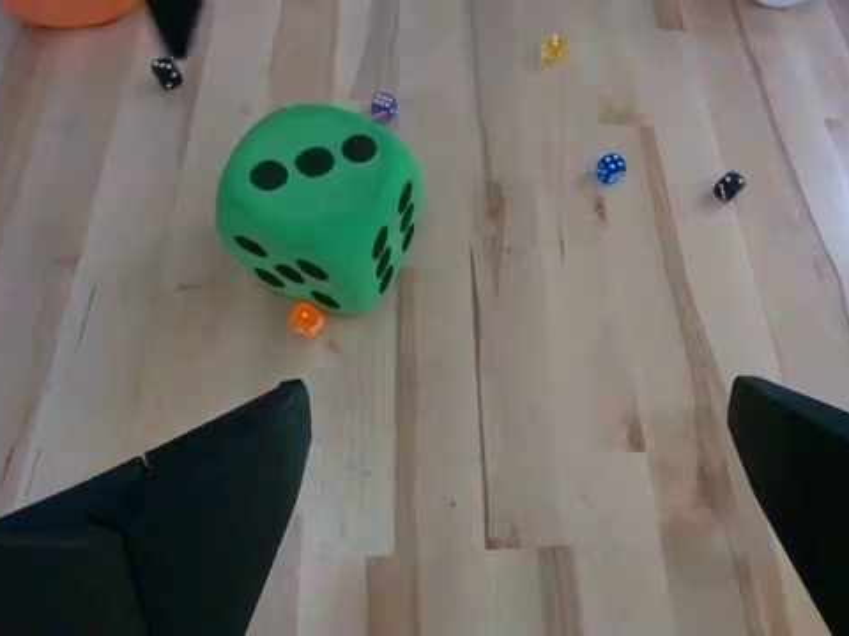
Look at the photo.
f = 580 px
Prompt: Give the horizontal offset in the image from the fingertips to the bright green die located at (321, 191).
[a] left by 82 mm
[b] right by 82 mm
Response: [a] left by 82 mm

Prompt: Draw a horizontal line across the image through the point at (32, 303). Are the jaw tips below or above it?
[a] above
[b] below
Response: [b] below

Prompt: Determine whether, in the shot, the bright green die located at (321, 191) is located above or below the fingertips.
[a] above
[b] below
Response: [a] above

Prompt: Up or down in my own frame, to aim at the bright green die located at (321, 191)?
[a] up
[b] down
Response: [a] up

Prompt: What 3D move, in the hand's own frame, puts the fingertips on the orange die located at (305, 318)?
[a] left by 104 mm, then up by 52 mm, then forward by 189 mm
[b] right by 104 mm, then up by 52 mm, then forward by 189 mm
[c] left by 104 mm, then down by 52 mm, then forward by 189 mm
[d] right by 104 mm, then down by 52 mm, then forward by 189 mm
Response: [c] left by 104 mm, then down by 52 mm, then forward by 189 mm

